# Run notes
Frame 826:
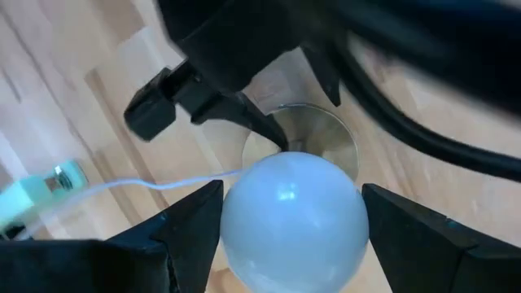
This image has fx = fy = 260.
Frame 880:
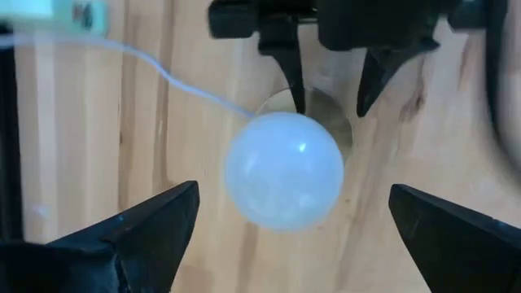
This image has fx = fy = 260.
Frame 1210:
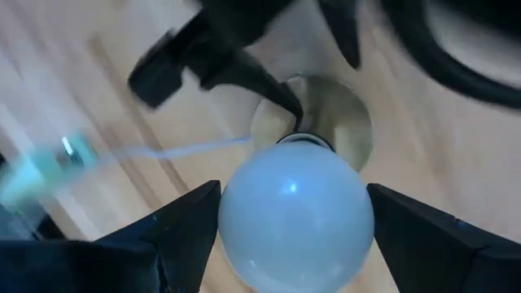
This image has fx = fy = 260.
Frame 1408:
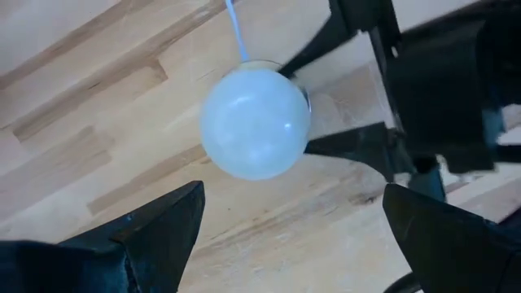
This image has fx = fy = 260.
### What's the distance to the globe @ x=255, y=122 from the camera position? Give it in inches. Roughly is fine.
5

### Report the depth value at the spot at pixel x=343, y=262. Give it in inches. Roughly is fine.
12

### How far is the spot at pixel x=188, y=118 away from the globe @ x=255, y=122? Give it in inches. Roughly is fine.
6

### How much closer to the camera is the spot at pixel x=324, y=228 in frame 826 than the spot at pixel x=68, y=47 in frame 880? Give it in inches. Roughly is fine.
8

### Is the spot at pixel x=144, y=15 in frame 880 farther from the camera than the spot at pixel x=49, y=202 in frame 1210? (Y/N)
N

